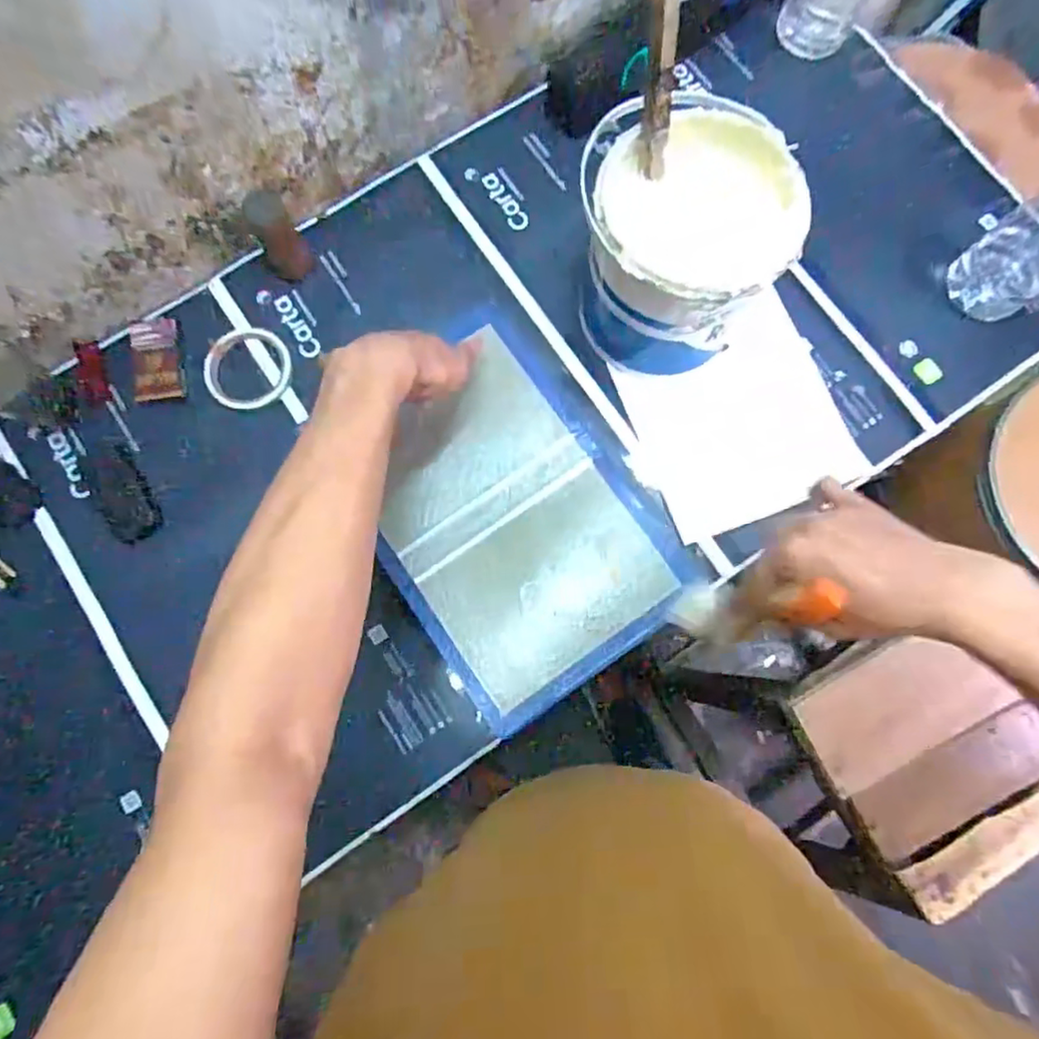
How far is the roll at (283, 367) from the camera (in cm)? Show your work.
Edge pixels: (202, 371), (292, 371)
Physical span ≈ 10.3 cm
Span in the image = 292 - 202 = 90 px
Focal length ≈ 650 px
Distance from the camera = focal length * physical span / span in the image = 650 * 10.3 / 90 = 74.4 cm
